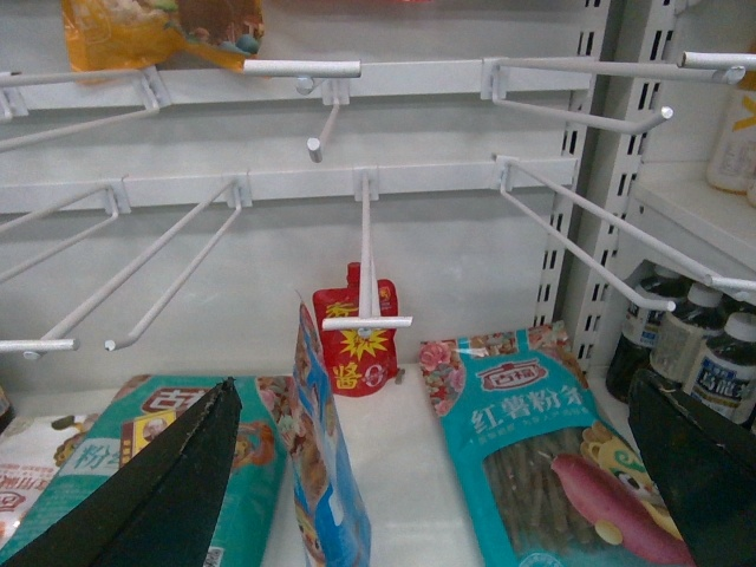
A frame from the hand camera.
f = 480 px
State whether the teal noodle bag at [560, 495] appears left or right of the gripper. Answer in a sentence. Pretty sure it's right.
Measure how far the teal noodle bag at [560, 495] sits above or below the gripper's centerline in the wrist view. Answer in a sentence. Nudge it 290 mm down.
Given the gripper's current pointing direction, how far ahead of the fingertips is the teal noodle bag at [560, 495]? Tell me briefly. About 192 mm.
